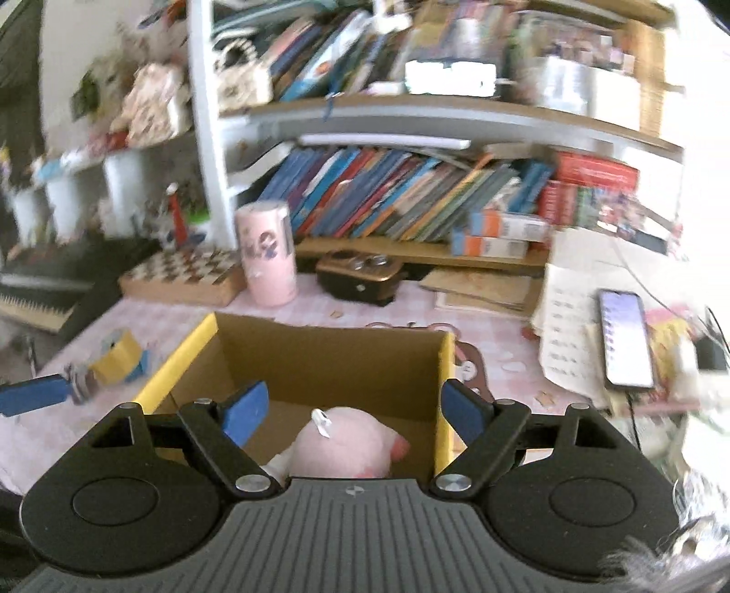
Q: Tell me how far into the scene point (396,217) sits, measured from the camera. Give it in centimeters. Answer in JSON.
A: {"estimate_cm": 67.5}
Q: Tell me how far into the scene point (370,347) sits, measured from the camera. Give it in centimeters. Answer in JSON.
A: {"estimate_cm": 30.7}
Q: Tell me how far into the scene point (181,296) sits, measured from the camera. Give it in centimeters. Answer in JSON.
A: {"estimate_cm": 57.6}
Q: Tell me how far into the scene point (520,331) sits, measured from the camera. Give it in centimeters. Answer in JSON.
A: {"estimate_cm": 46.9}
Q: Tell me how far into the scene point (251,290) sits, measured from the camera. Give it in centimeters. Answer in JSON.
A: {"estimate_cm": 55.8}
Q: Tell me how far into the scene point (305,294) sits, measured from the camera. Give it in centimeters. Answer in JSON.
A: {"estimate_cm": 59.8}
